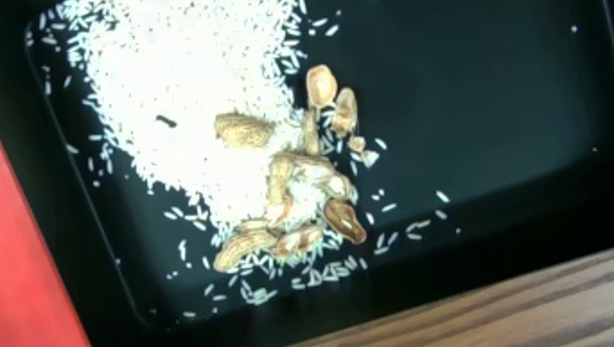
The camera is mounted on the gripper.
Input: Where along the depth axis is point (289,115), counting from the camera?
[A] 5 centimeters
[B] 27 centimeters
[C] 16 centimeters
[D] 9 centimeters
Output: [B] 27 centimeters
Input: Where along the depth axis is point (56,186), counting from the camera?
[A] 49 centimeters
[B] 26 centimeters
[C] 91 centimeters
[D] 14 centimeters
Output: [B] 26 centimeters
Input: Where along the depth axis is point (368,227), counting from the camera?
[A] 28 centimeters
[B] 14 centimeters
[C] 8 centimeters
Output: [A] 28 centimeters
